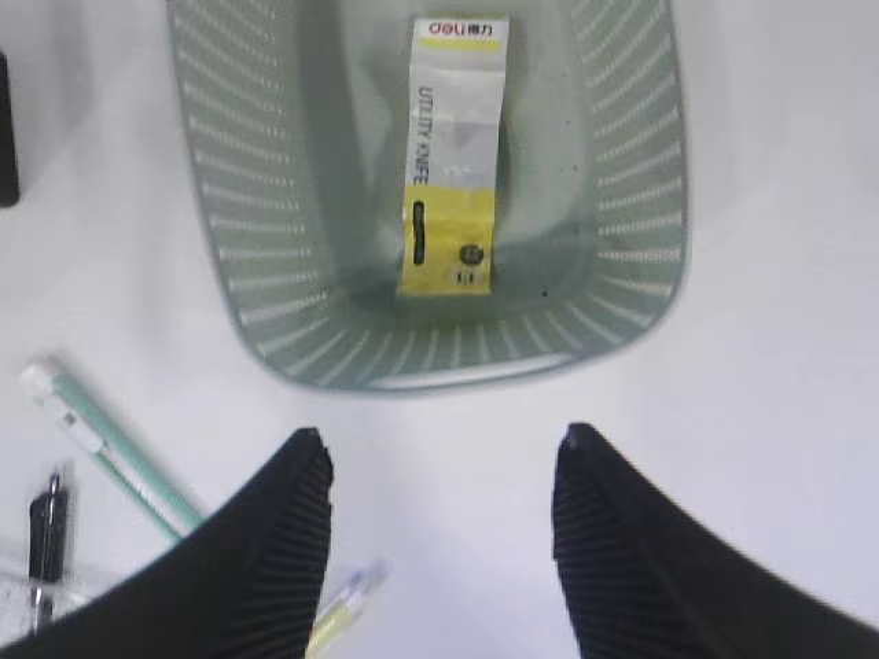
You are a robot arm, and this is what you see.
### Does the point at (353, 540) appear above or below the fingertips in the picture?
below

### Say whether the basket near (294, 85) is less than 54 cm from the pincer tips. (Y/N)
Y

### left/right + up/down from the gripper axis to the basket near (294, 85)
5.8 cm left, 3.8 cm up

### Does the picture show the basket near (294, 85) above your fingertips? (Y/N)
Y

